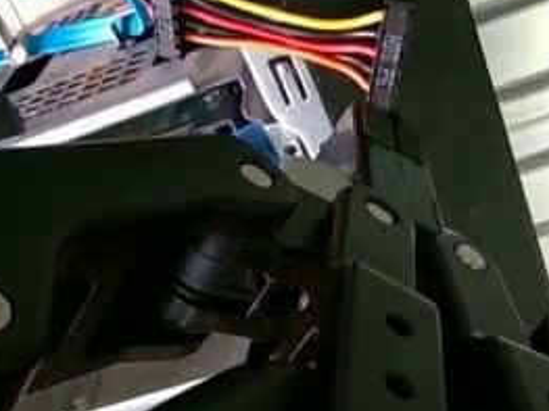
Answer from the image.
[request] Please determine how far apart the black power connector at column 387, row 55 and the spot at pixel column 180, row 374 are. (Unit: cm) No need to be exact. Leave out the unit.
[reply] 12
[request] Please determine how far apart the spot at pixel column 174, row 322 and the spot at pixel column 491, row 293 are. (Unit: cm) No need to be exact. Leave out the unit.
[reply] 5
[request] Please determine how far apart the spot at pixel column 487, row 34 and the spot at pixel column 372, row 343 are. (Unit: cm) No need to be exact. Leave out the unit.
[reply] 30
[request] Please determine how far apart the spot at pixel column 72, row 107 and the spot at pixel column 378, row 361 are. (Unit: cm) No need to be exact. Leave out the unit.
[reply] 17
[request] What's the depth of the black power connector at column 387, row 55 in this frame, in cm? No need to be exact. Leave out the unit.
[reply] 16
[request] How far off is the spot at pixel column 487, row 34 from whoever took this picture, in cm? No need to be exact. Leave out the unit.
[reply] 36
